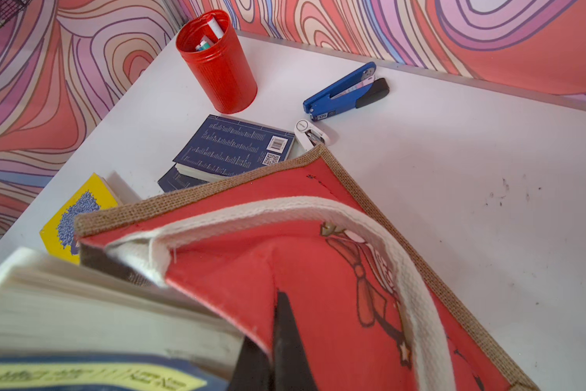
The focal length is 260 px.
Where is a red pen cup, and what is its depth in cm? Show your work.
Pixel: (219, 65)
Edge pixels: (194, 74), (243, 52)
Span in pixels = sqrt((243 - 194)^2 + (74 - 52)^2) = 54 px
Physical span: about 9.9 cm
Depth = focal length * physical span / span in pixels = 260 * 9.9 / 54 = 47.7 cm
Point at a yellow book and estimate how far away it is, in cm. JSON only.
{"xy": [92, 197], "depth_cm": 50.1}
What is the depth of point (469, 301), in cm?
32.1
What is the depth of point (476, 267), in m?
0.34
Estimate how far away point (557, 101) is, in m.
0.42
